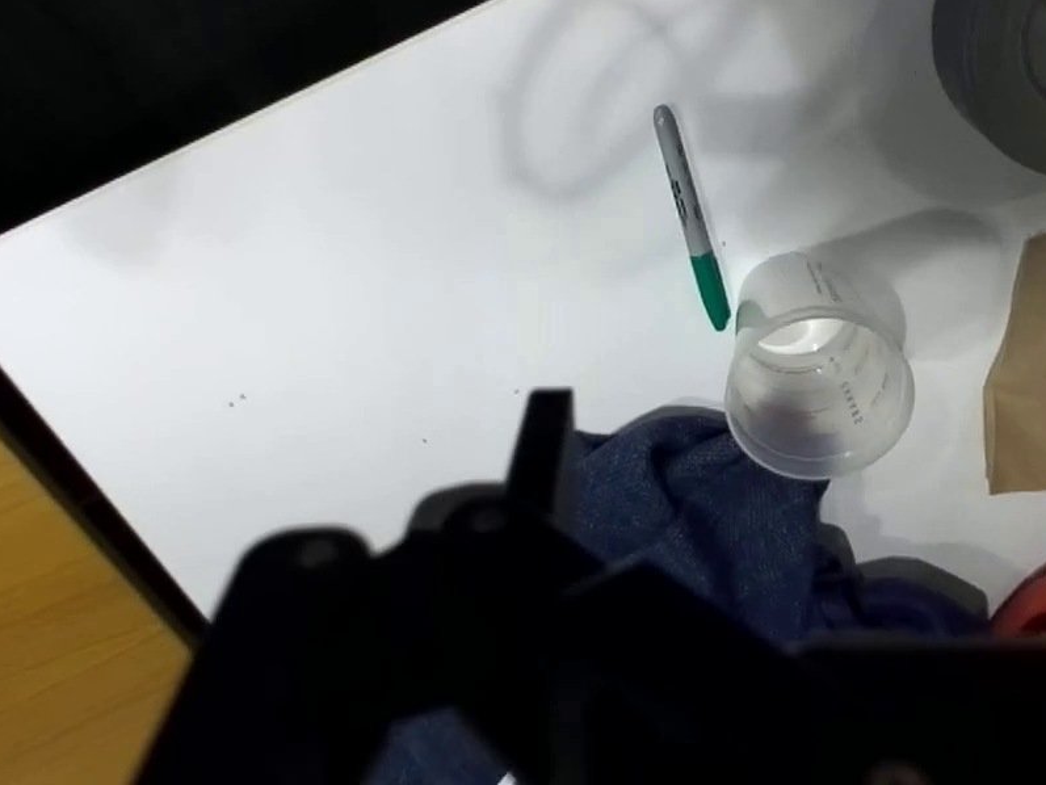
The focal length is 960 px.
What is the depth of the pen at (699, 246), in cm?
57.4
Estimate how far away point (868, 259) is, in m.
0.568
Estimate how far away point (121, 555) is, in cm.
67.1
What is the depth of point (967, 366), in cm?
59.9
